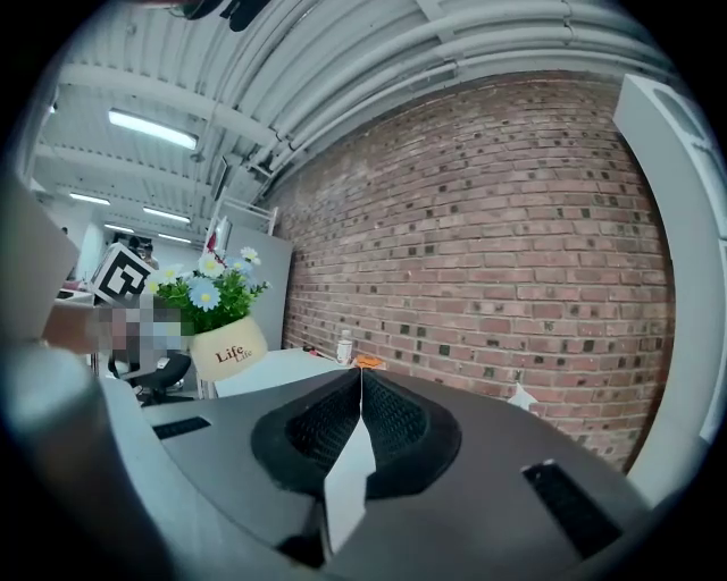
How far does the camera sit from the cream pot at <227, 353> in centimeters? roughly 18.8 cm
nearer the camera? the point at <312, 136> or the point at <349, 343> the point at <349, 343>
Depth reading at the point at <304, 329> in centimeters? roughly 117.6 cm
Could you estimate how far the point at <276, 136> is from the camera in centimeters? roughly 117.2 cm
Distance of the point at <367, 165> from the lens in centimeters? roughly 99.0 cm
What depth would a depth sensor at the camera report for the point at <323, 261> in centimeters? roughly 113.5 cm
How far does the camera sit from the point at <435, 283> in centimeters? roughly 67.0 cm
